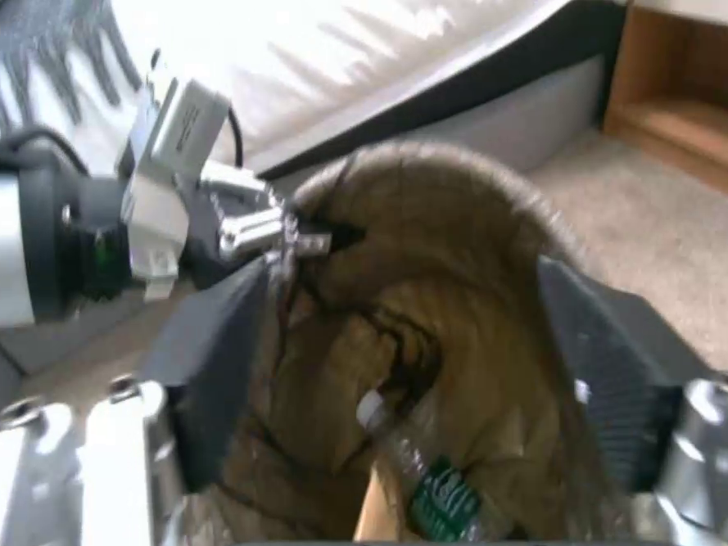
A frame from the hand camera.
camera distance difference the spot at (658, 93) vs the spot at (444, 74) = 37 cm
the spot at (471, 87) z-depth = 85 cm
closer to viewer the spot at (677, 196) vs the spot at (160, 186) = The spot at (160, 186)
depth diff the spot at (640, 38) - the spot at (497, 64) = 18 cm
Distance (the spot at (497, 64), the spot at (677, 196)) = 50 cm
